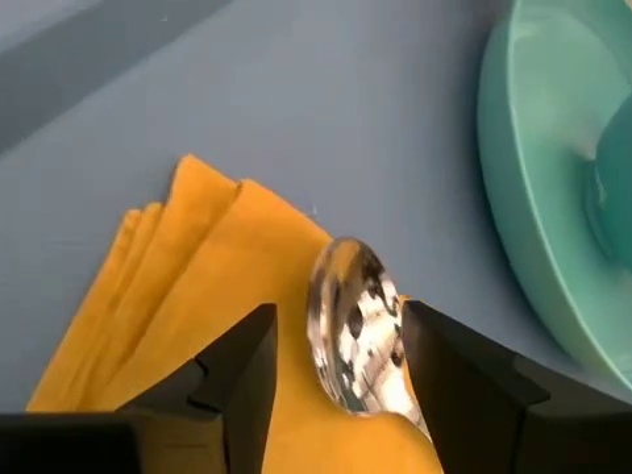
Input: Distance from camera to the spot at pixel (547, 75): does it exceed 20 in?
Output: nope
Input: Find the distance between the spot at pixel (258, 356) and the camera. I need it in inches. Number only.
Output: 3.1
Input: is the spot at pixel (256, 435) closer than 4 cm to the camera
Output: nope
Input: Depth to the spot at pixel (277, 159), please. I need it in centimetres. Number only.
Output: 15.0
